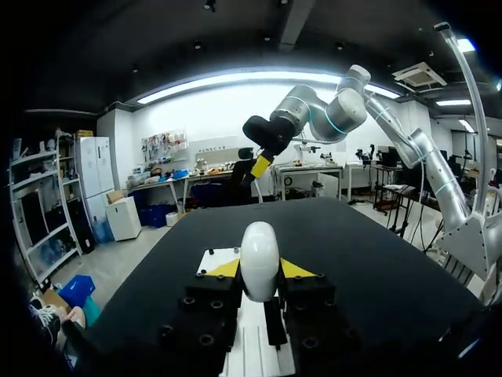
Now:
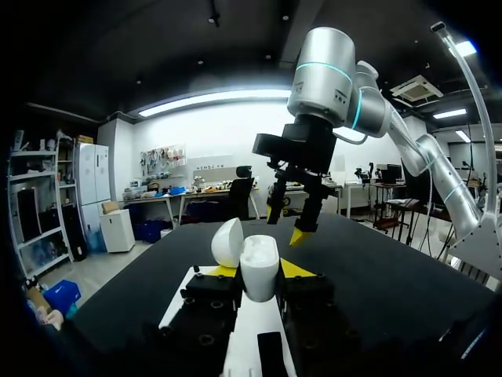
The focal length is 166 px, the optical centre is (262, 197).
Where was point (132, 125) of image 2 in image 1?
[131, 113]
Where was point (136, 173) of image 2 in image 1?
[139, 160]
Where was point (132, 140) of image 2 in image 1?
[132, 128]
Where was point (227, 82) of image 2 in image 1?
[225, 65]
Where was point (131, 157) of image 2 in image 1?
[132, 144]
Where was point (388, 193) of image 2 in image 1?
[389, 175]
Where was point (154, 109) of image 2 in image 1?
[153, 96]
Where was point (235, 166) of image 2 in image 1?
[237, 147]
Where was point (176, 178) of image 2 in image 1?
[179, 162]
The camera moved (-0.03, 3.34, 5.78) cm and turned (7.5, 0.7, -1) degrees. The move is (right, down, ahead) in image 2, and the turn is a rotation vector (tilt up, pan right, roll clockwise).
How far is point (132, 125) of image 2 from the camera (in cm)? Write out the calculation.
Match in image 1: (131, 113)
Lens distortion: too large to triangulate
Estimated depth: about 277.3 cm
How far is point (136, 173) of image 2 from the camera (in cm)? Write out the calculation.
Match in image 1: (139, 160)
Lens distortion: too large to triangulate
Estimated depth: about 290.2 cm
